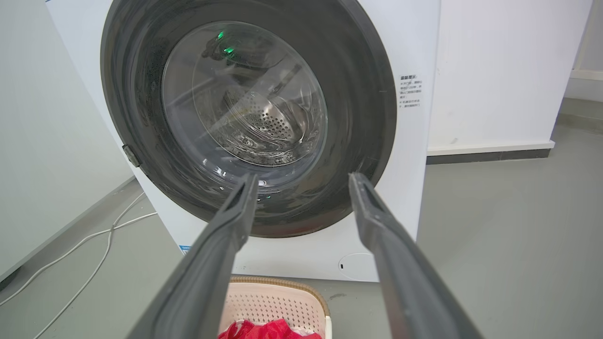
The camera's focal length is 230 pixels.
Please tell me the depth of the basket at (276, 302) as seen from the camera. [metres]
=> 0.527
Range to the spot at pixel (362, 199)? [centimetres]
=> 9.4
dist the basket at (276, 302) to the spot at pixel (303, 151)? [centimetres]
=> 35.5
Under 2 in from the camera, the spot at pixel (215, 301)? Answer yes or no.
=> No.
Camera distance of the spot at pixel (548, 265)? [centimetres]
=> 55.3
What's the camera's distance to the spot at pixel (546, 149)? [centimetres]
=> 88.9
